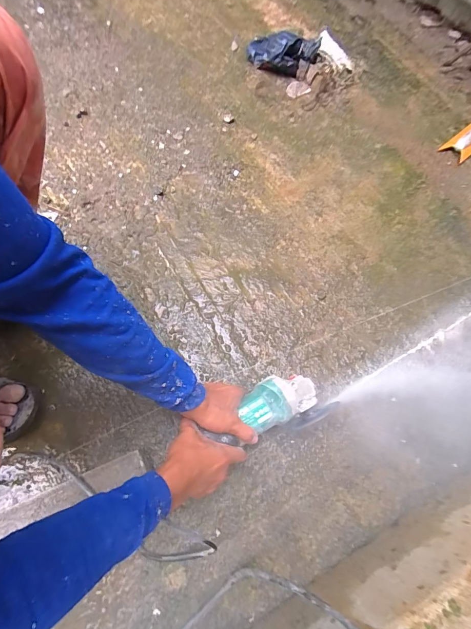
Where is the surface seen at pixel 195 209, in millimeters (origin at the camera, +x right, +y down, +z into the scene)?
(-94, -220, 719)

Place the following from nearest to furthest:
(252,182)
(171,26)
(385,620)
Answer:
(385,620) < (252,182) < (171,26)

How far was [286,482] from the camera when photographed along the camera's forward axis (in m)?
0.524

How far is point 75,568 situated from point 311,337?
0.498 m

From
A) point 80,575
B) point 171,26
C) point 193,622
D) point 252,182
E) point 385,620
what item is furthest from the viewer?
point 171,26

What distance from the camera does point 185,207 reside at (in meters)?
0.717

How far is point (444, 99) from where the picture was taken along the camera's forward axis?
2.869 ft

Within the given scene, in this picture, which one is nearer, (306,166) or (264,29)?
(306,166)

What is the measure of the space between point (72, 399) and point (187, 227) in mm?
412

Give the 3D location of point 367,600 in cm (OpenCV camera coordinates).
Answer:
(15.4, 34.2, 37.7)

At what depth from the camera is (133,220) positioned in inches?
27.30

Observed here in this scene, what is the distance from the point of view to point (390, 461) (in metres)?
0.550

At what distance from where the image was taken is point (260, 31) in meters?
0.937

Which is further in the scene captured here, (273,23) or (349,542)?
(273,23)

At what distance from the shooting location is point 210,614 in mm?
444

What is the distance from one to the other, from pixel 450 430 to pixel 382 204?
1.521 feet

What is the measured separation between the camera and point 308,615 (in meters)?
0.399

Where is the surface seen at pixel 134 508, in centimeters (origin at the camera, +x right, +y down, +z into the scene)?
(-10.7, 20.5, 31.4)

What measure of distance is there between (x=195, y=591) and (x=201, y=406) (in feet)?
0.950

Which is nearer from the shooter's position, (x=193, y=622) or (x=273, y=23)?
(x=193, y=622)

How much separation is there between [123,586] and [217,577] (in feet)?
0.471

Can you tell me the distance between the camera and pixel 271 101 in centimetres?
84.9

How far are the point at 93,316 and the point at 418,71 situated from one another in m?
1.019
